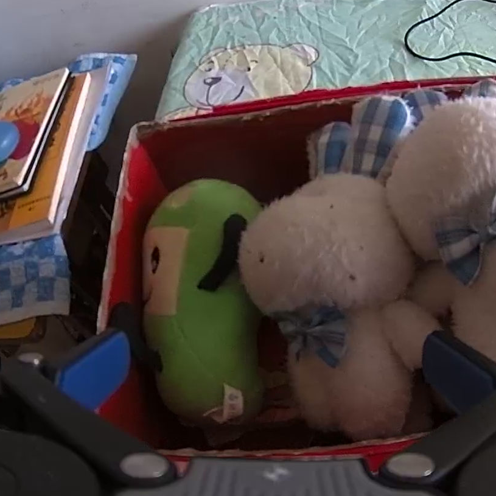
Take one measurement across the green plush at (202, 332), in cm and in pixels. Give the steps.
True size ≈ 12.7 cm
Edge pixels: (200, 179), (204, 425)
Size in pixels = sqrt((204 - 200)^2 + (425 - 179)^2) = 246 px
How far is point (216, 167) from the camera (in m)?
0.29
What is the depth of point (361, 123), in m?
0.22
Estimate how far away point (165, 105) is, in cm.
48.0
